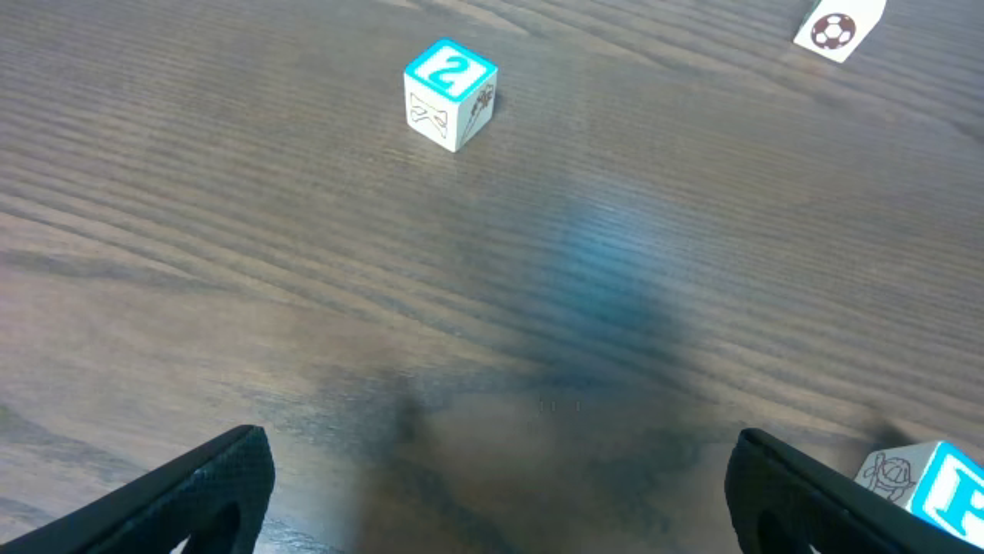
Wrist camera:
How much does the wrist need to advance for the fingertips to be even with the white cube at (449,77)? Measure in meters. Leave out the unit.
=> 0.151
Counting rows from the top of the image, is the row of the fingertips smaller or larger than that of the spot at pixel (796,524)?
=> smaller
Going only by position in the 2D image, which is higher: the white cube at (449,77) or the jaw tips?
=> the white cube at (449,77)
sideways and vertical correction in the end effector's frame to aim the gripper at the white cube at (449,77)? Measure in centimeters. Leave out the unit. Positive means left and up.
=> +1.9, +5.6
